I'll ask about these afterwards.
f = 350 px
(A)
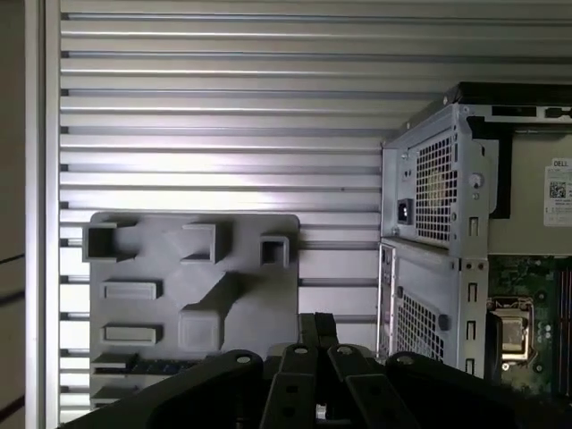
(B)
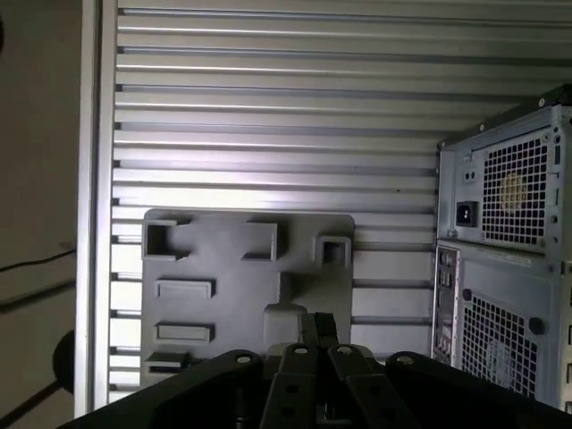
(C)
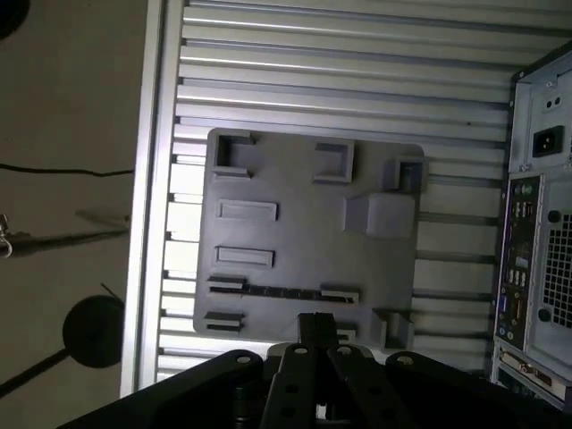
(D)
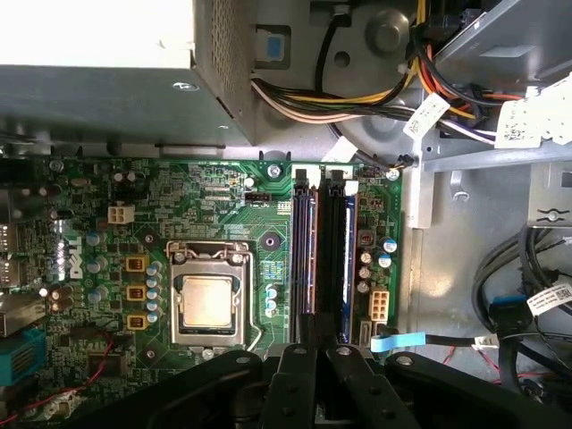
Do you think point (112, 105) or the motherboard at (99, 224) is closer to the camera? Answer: point (112, 105)
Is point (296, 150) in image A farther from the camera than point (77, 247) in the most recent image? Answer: yep
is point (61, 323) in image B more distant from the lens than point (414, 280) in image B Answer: yep
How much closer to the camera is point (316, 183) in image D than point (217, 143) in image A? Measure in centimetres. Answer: 17 centimetres
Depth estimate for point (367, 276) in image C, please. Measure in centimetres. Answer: 35 centimetres
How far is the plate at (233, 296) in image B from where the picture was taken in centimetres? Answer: 36 centimetres
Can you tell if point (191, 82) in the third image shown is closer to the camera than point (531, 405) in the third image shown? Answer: nope
